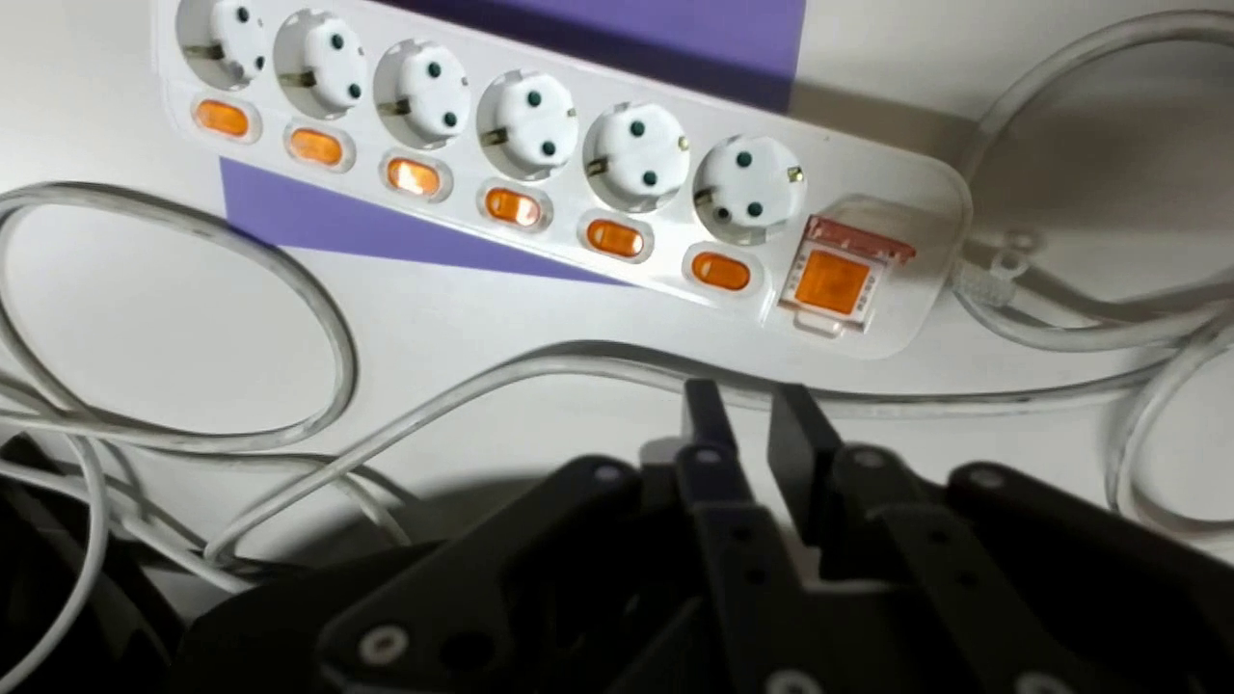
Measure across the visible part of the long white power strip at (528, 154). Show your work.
True span ≈ 31.2 cm
Endpoints: (157, 48), (947, 274)
Span in the image = √((947 - 157)² + (274 - 48)²) = 822 px
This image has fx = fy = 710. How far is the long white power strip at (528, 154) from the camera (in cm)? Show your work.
Distance = focal length × true span / span in the image = 710 × 31.2 / 822 = 26.9 cm
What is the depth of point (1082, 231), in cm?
27.0
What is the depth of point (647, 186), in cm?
27.6
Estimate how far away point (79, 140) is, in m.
0.346
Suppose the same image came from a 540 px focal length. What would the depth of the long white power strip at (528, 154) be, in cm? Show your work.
Distance = focal length × true span / span in the image = 540 × 31.2 / 822 = 20.5 cm
